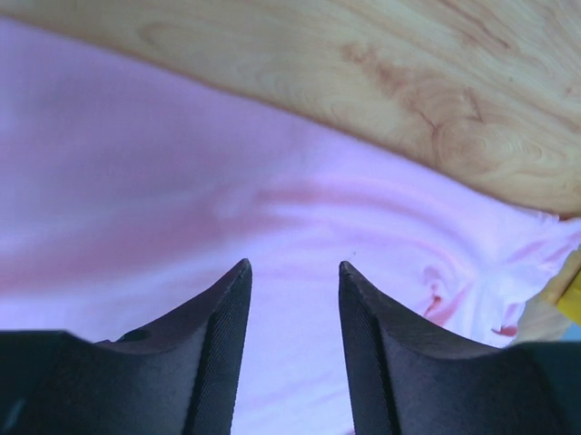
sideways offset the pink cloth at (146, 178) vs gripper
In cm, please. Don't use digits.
left six centimetres
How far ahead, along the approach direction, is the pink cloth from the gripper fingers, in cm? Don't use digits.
two centimetres
